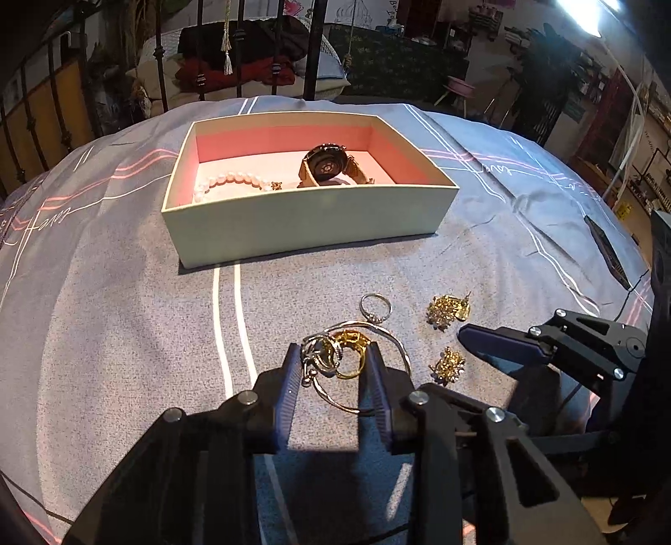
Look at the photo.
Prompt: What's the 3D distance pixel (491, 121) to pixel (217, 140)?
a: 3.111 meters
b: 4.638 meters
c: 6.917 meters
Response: a

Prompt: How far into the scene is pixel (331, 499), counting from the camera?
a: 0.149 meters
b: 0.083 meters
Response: b

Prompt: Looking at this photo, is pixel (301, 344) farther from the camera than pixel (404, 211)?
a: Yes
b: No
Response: b

